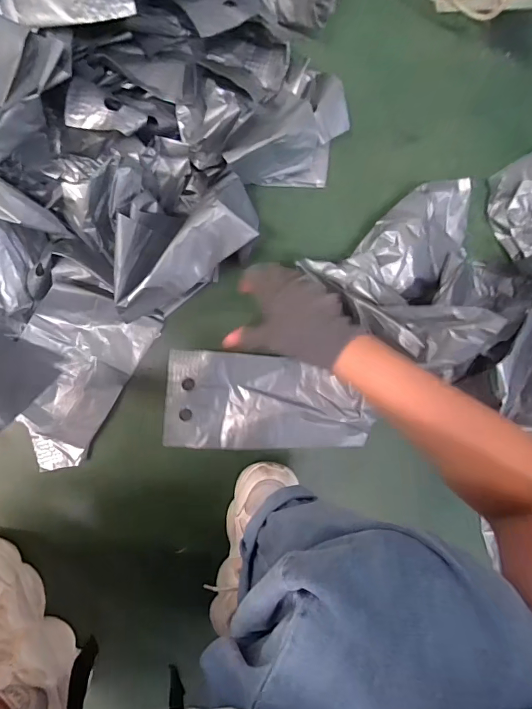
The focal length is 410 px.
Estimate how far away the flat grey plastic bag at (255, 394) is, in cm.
58.0
